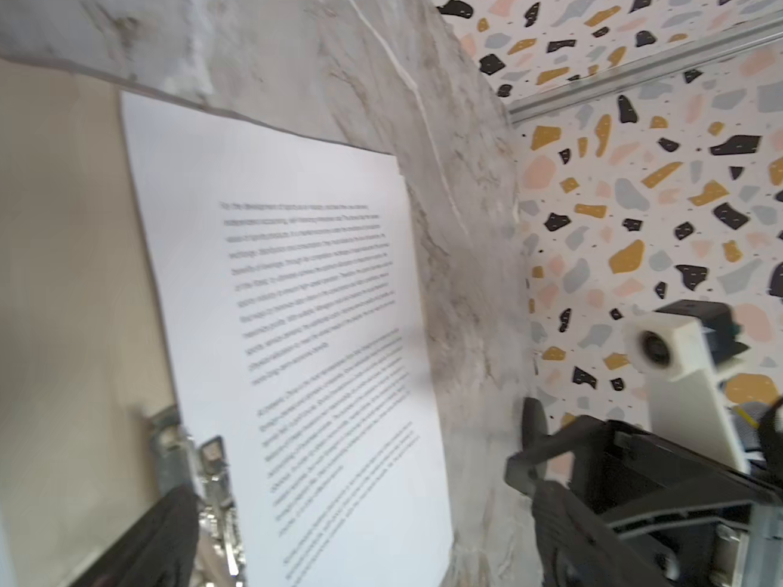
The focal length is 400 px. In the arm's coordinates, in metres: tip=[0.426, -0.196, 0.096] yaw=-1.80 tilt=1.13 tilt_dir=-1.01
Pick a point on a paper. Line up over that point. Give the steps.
Paper: pixel (276, 216)
Spot straight below the gripper: (162, 473)
Error right in the picture ≈ 0.046 m
Error up in the picture ≈ 0.103 m
Picture right, in the arm's axes = (cos(yaw), sin(yaw)) = (cos(-1.80), sin(-1.80)) = (-0.227, -0.974)
Picture up, in the arm's axes = (-sin(yaw), cos(yaw)) = (0.974, -0.227)
Move = error right * picture right + error up * picture up = 0.046 * (-0.227, -0.974) + 0.103 * (0.974, -0.227) = (0.090, -0.068) m
New position = tip + move = (0.426, -0.196) + (0.090, -0.068) = (0.516, -0.264) m
Distance to move = sqrt(0.090^2 + (-0.068)^2) = 0.113 m
Lined up before the move (within 0.02 m)? 0.113 >= 0.02, so no
